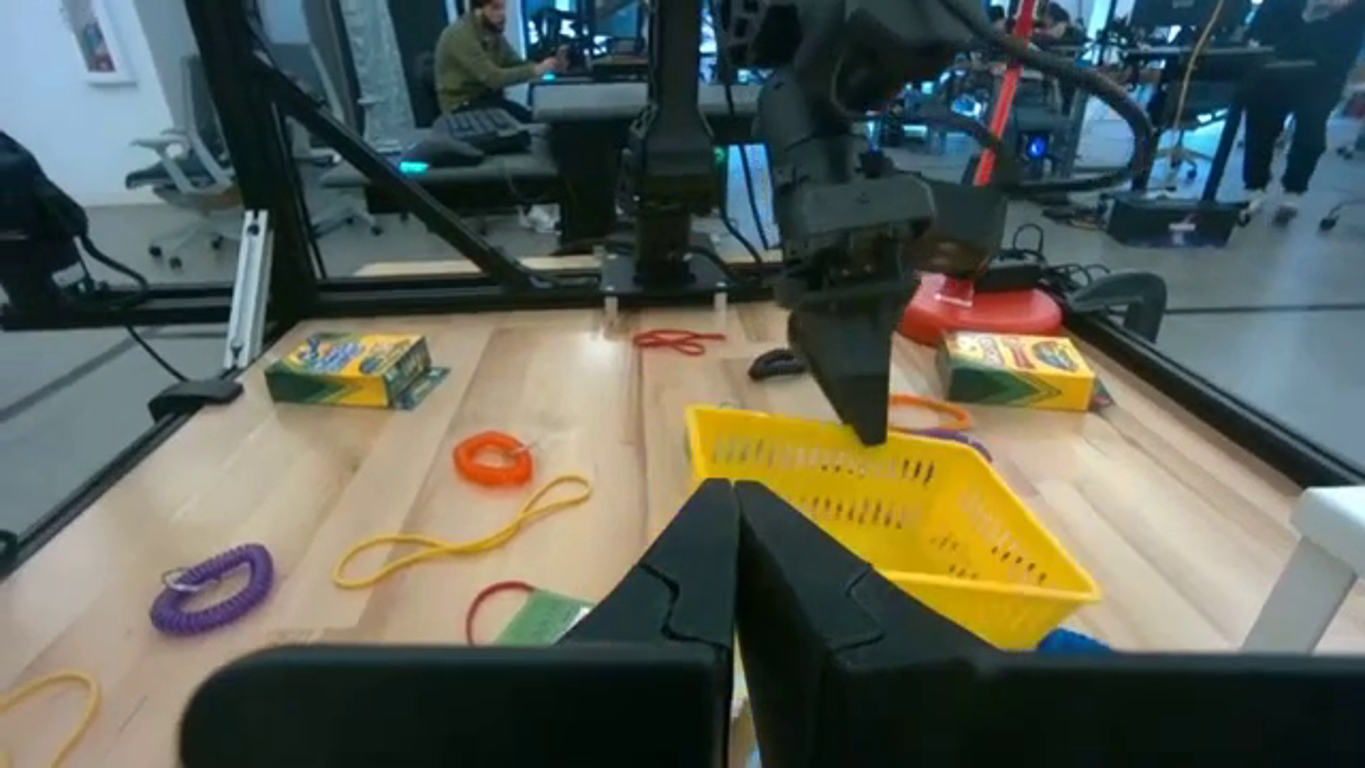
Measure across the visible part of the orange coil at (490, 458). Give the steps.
Physical span ≈ 4.9 cm
Edge pixels: (453, 458), (530, 458)
Span in pixels = 530 - 453 = 77 px
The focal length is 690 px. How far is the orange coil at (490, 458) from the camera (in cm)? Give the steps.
Depth = focal length × physical span / span in pixels = 690 × 4.9 / 77 = 43.9 cm
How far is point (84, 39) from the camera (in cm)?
377.0
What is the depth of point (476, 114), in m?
1.326
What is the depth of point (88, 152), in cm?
396.7
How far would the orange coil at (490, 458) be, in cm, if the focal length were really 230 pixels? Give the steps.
Depth = focal length × physical span / span in pixels = 230 × 4.9 / 77 = 14.6 cm
